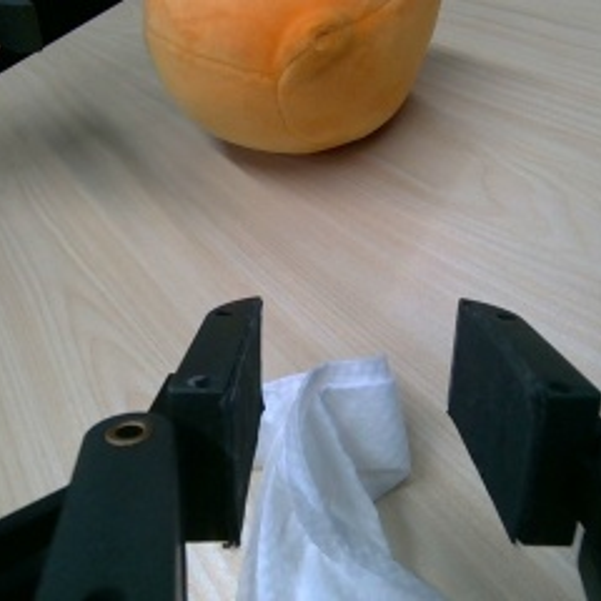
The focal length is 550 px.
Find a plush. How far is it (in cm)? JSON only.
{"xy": [289, 71], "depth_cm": 21.5}
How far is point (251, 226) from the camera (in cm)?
26.5
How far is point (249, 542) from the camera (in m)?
0.161
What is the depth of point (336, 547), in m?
0.138
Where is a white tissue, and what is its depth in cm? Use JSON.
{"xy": [334, 444], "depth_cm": 15.3}
